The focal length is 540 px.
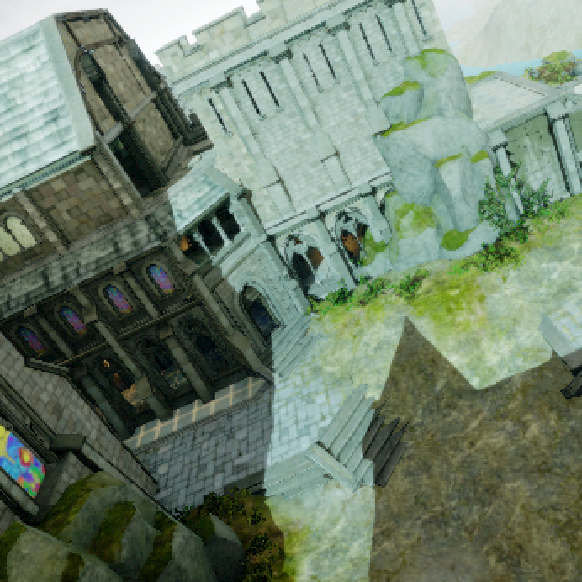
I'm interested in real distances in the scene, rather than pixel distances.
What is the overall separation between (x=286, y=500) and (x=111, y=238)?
1481 cm

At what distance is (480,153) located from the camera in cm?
2724

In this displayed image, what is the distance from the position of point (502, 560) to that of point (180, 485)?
48.4 feet

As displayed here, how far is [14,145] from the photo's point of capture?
2602 centimetres

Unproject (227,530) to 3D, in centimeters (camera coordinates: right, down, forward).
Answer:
(-230, 885, 2189)

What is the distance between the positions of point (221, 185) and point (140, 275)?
6.19 m

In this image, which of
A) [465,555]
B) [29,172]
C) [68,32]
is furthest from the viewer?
[68,32]

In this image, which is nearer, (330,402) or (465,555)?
(465,555)

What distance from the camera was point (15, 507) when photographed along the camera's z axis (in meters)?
19.3

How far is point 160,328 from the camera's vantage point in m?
29.2

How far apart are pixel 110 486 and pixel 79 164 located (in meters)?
14.6

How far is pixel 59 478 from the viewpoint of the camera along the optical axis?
21380 mm

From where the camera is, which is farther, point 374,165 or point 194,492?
point 374,165

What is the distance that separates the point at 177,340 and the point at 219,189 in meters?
8.26

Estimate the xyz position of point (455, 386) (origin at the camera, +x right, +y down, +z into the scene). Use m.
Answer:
(7.41, 4.12, 24.48)

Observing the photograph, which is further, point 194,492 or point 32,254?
point 32,254

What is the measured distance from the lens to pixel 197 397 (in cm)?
3148

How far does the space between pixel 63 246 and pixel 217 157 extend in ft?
29.7

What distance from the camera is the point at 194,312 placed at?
28.7m

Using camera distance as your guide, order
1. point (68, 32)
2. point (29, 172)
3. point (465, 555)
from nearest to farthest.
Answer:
point (465, 555), point (29, 172), point (68, 32)

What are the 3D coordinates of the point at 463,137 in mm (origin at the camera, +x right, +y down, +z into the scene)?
(9060, -8141, 26912)

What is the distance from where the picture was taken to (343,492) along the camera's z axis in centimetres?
2320

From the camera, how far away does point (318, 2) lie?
24.8 metres
